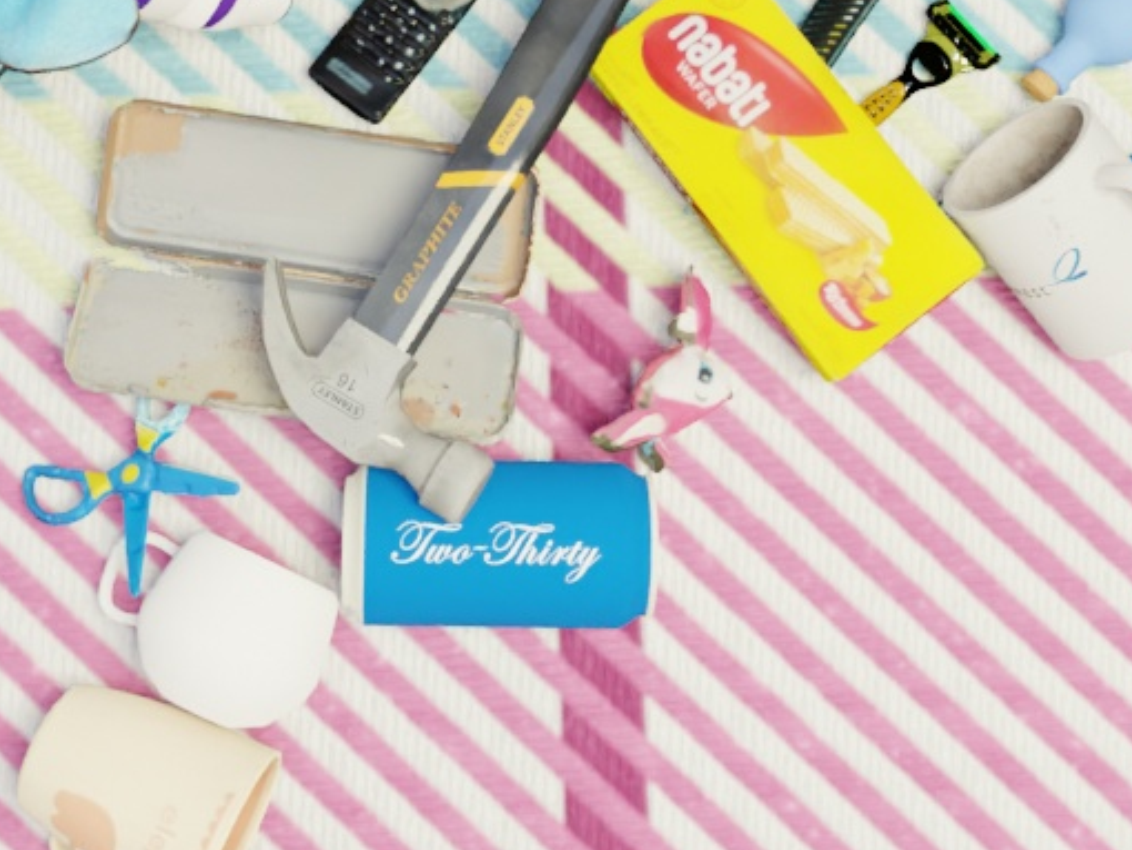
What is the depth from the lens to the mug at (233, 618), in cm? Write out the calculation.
Edges: (100, 576), (320, 680)
Physical span across the line of sight ≈ 11.5 cm
Apparent span = √((320 - 100)² + (680 - 576)²) = 243 px
Focal length ≈ 2040 px
Distance = focal length × physical span / apparent span = 2040 × 11.5 / 243 = 96.5 cm
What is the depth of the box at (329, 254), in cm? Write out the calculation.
Edges: (82, 275), (520, 338)
Physical span across the line of sight ≈ 21.5 cm
Apparent span = √((520 - 82)² + (338 - 275)²) = 443 px
Distance = focal length × physical span / apparent span = 2040 × 21.5 / 443 = 99.0 cm
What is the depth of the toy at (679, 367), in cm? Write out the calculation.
Edges: (703, 280), (603, 451)
Physical span across the line of sight ≈ 9.6 cm
Apparent span = √((703 - 603)² + (451 - 280)²) = 198 px
Distance = focal length × physical span / apparent span = 2040 × 9.6 / 198 = 98.9 cm
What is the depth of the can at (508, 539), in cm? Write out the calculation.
Edges: (343, 545), (654, 545)
Physical span across the line of sight ≈ 14.9 cm
Apparent span = 654 - 343 = 311 px
Distance = focal length × physical span / apparent span = 2040 × 14.9 / 311 = 97.7 cm
